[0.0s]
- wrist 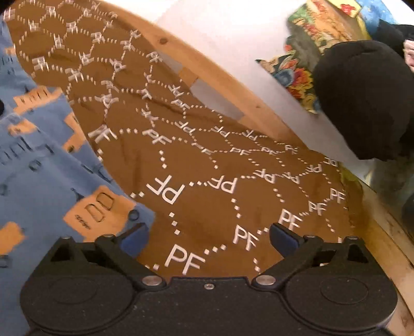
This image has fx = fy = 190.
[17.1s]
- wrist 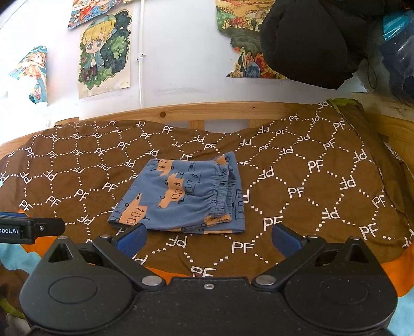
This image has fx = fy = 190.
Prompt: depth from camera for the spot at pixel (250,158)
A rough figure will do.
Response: Approximately 0.44 m.

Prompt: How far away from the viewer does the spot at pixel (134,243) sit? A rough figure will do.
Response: Approximately 0.11 m.

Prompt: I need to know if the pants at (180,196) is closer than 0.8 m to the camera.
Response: Yes.

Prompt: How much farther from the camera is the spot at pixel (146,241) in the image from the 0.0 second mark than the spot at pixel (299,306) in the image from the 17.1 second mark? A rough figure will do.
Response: 0.08 m.

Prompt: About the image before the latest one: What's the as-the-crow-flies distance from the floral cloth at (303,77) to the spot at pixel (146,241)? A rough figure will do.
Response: Approximately 0.57 m.

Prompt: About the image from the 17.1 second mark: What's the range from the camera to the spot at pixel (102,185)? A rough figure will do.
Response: Approximately 0.40 m.

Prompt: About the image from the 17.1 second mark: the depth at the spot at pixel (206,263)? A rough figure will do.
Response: Approximately 0.25 m.

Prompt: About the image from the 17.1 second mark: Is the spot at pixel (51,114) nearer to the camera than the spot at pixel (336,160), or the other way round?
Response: The spot at pixel (336,160).

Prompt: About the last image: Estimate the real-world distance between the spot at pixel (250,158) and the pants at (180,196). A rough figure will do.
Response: Approximately 0.19 m.

